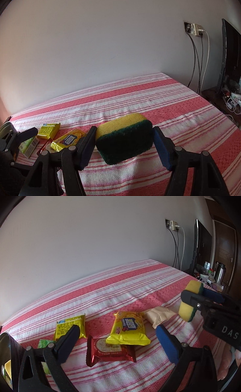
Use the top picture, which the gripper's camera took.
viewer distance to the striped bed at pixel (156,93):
31.5 cm.
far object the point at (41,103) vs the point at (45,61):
The point at (41,103).
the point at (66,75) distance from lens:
43.3 cm.
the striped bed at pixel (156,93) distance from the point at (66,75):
41.0 cm.
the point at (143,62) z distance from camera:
46.4 cm.
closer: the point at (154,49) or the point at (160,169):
The point at (160,169).
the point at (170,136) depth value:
16.8 cm.
